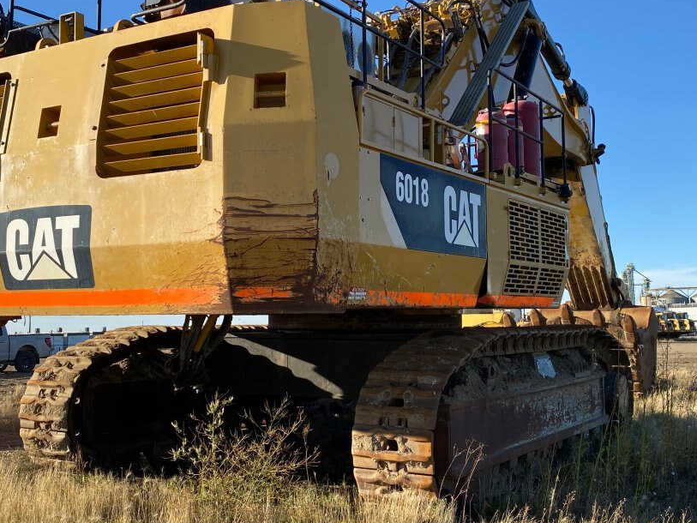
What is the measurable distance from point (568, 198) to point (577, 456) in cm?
288

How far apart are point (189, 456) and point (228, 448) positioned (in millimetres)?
1319

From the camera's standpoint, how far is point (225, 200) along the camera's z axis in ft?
16.1

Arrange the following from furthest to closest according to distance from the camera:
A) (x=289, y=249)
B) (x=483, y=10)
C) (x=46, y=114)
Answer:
(x=483, y=10), (x=46, y=114), (x=289, y=249)

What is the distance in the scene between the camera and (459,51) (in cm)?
850

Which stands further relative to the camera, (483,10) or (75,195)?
(483,10)

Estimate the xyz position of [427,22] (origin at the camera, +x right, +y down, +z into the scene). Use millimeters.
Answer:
(864, -2632, 9185)

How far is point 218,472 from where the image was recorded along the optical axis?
5.80 meters

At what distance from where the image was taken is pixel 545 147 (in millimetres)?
10938

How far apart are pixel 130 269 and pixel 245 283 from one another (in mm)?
873

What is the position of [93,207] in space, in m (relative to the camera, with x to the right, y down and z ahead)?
(-1.69, -0.36, 5.44)

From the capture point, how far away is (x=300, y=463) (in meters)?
6.34

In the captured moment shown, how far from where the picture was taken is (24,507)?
543cm

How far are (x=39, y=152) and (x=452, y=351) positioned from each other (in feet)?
10.6

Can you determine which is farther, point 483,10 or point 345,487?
point 483,10

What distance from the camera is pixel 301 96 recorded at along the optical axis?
5021 mm

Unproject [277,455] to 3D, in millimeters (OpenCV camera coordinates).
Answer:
(-637, 1725, 7427)

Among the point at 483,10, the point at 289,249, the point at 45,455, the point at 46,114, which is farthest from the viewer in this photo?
the point at 483,10

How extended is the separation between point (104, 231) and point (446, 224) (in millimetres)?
2529

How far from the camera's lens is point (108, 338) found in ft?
25.5

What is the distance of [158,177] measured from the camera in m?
5.20

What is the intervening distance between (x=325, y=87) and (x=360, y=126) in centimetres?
39

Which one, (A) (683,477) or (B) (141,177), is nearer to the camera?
(B) (141,177)
